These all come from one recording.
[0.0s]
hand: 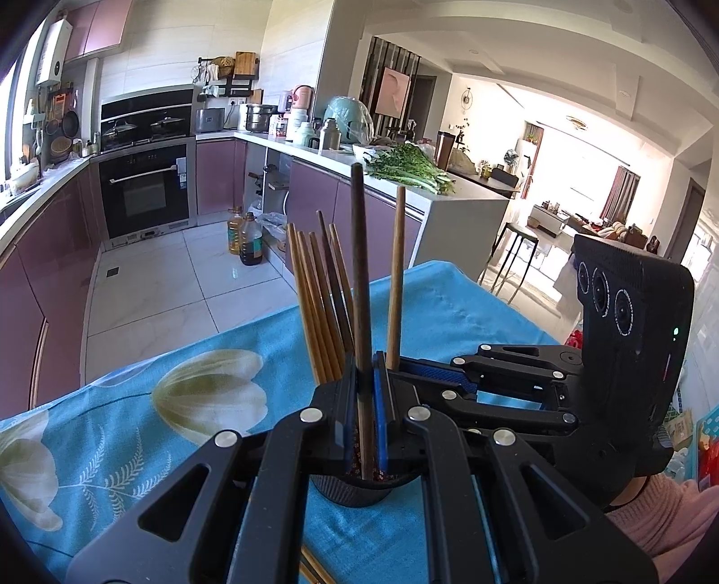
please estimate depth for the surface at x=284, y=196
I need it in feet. 5.1
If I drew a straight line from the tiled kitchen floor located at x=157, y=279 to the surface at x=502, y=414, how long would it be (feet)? 6.2
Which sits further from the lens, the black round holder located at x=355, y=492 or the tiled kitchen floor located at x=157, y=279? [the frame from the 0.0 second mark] tiled kitchen floor
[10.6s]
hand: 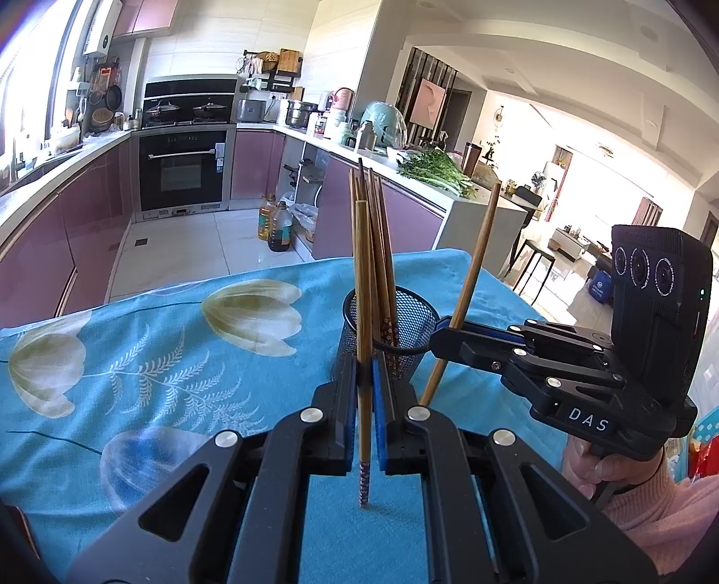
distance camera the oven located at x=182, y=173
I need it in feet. 5.7
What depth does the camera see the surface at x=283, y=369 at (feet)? 0.9
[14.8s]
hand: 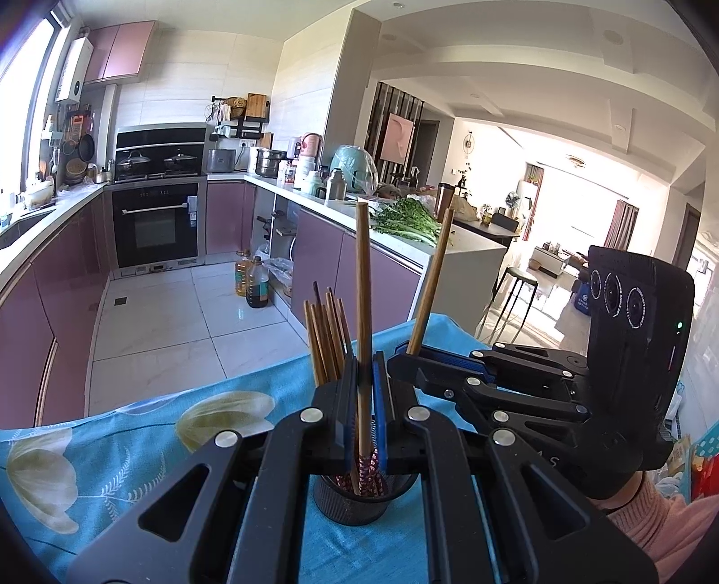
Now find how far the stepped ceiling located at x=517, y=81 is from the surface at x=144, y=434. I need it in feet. 11.6
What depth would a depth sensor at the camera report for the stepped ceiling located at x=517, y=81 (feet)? 6.4
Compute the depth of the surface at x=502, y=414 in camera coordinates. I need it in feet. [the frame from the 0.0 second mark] 0.3
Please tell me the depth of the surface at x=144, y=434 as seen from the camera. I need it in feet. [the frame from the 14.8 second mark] 0.7
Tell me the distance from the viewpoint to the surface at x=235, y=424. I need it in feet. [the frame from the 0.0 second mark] 0.8
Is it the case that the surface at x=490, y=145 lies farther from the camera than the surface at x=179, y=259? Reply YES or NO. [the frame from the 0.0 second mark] YES.
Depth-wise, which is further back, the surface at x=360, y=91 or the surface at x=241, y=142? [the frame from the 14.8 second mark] surface at x=241, y=142
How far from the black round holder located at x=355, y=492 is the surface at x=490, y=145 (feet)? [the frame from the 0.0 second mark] 19.4
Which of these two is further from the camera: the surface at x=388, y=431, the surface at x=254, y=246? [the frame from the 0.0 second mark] surface at x=254, y=246
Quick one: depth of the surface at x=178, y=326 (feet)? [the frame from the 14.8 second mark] 4.6
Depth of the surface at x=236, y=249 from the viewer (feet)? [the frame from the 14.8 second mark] 7.5
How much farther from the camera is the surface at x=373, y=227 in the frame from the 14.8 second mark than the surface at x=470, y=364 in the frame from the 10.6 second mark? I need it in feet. 2.6
